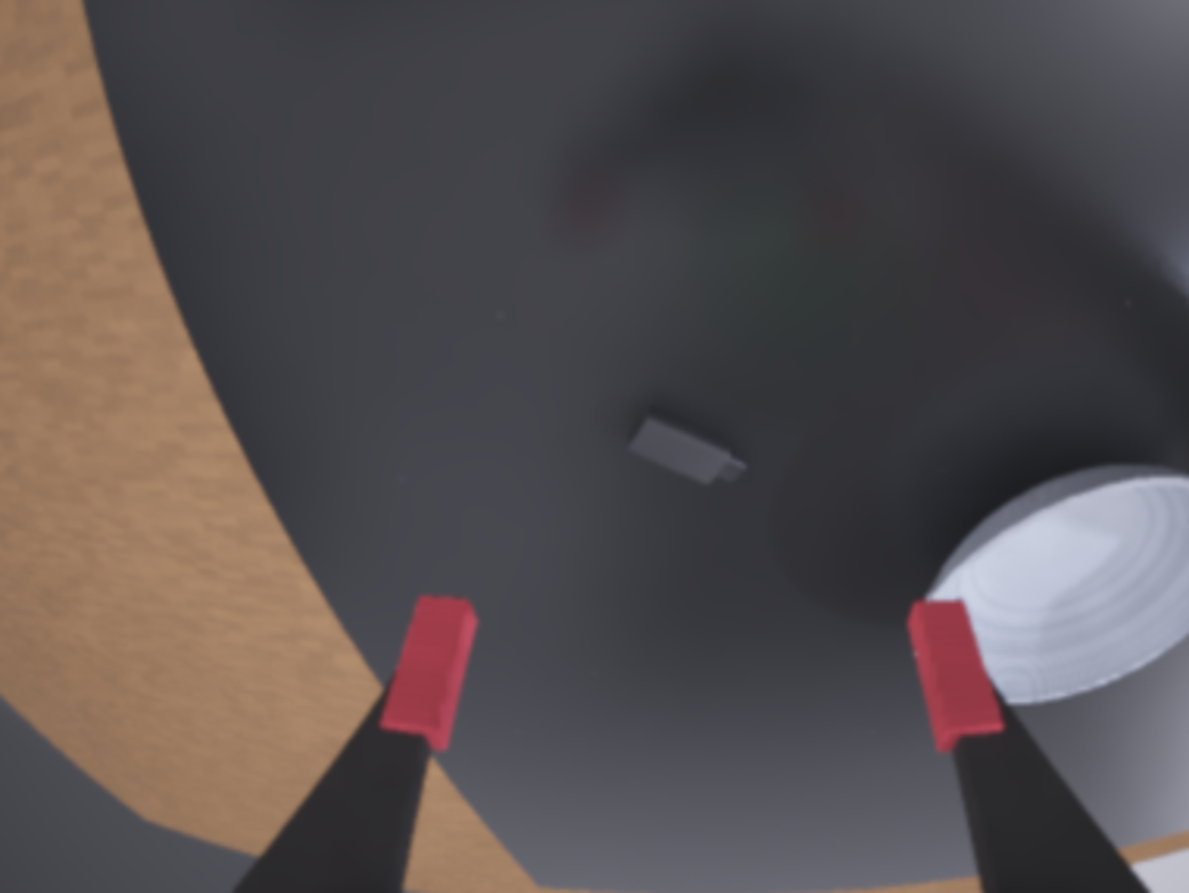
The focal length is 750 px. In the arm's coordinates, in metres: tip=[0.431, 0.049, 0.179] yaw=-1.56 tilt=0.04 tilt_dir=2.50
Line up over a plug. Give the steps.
Plug: pixel (685, 448)
Where the gripper would land: (700, 361)
Error right in the picture: about -0.004 m
Error up in the picture: about -0.023 m
Picture right, in the arm's axes = (cos(yaw), sin(yaw)) = (cos(-1.56), sin(-1.56)) = (0.011, -1.000)
Picture up, in the arm's axes = (-sin(yaw), cos(yaw)) = (1.000, 0.011)
Move = error right * picture right + error up * picture up = -0.004 * (0.011, -1.000) + (-0.023) * (1.000, 0.011) = (-0.023, 0.004) m
Target = tip + move = (0.431, 0.049) + (-0.023, 0.004) = (0.408, 0.053) m
Length of the move = sqrt((-0.023)^2 + 0.004^2) = 0.023 m
Lined up already (within 0.02 m)? 0.023 >= 0.02, so no
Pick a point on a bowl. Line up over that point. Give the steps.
Bowl: pixel (1093, 576)
Where the gripper would land: (700, 361)
Error right in the picture: about 0.146 m
Error up in the picture: about -0.088 m
Picture right, in the arm's axes = (cos(yaw), sin(yaw)) = (cos(-1.56), sin(-1.56)) = (0.011, -1.000)
Picture up, in the arm's axes = (-sin(yaw), cos(yaw)) = (1.000, 0.011)
Move = error right * picture right + error up * picture up = 0.146 * (0.011, -1.000) + (-0.088) * (1.000, 0.011) = (-0.086, -0.147) m
Target = tip + move = (0.431, 0.049) + (-0.086, -0.147) = (0.345, -0.098) m
Length of the move = sqrt((-0.086)^2 + (-0.147)^2) = 0.170 m
Lined up already (within 0.02 m)? 0.170 >= 0.02, so no
